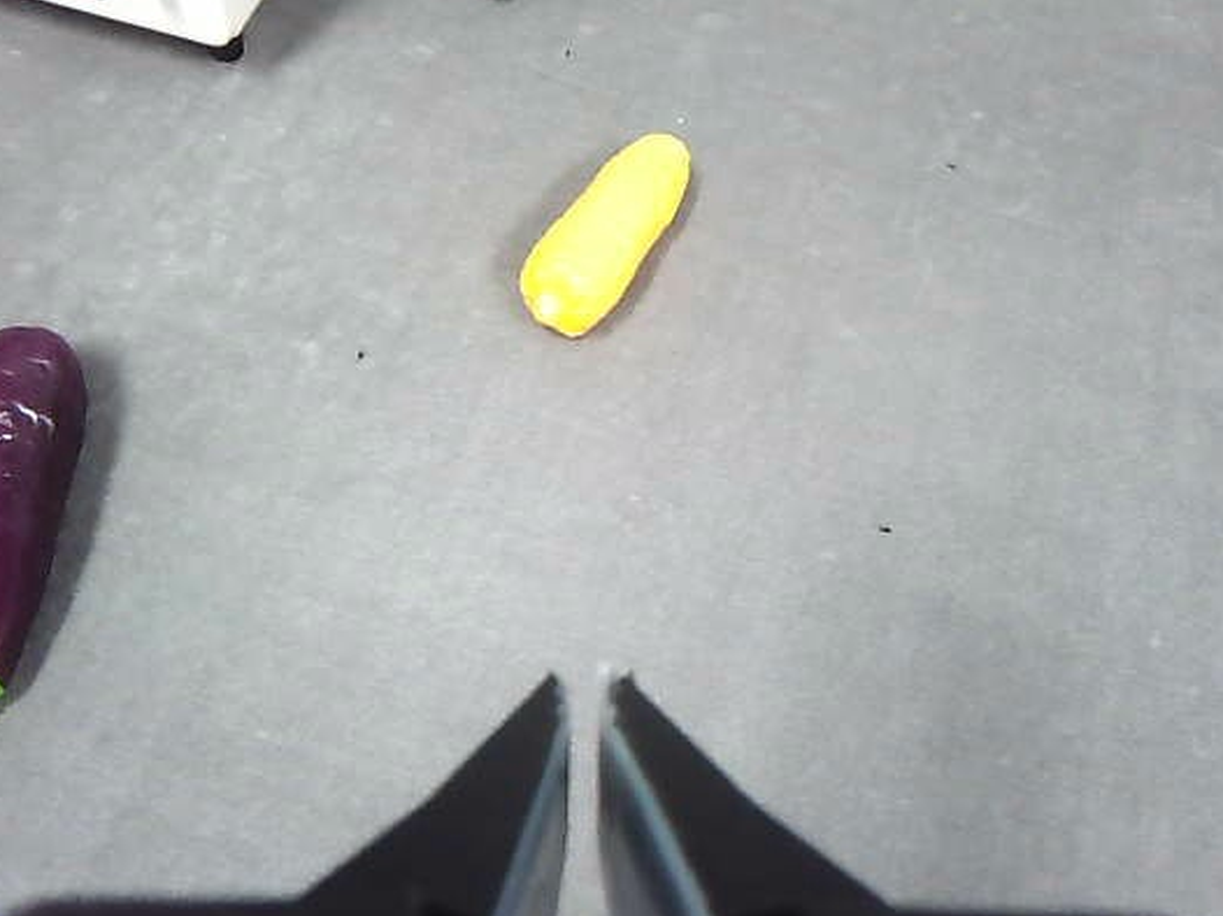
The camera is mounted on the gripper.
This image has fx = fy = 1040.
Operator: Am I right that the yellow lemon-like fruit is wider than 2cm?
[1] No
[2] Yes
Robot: 2
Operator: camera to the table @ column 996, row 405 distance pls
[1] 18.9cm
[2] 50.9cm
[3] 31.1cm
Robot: 2
